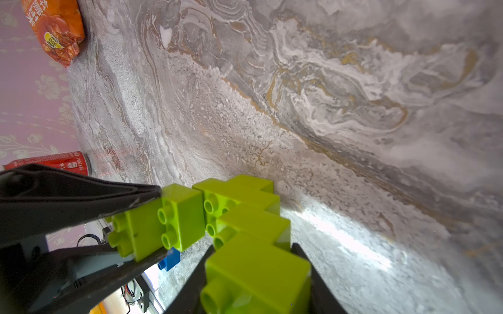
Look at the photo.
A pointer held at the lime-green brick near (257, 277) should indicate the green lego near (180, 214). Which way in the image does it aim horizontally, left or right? left
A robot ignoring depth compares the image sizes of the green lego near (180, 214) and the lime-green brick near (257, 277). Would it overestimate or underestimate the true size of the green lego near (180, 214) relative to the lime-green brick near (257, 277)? underestimate
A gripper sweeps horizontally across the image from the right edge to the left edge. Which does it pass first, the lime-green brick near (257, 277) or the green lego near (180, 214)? the lime-green brick
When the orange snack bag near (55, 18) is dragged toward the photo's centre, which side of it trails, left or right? left
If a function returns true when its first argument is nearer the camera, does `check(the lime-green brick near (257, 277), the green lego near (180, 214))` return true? yes
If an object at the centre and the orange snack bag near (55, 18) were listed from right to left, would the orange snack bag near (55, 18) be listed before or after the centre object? after
